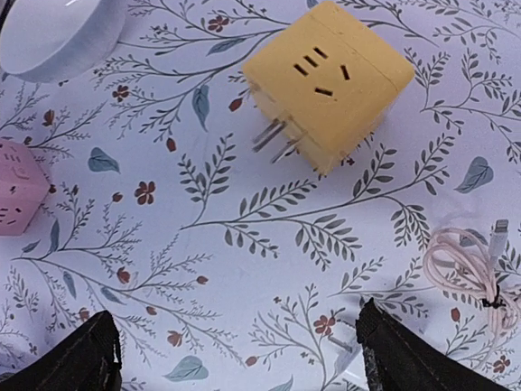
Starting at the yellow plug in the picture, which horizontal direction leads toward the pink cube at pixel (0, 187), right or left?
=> left
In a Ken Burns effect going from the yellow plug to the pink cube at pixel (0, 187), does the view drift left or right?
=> left
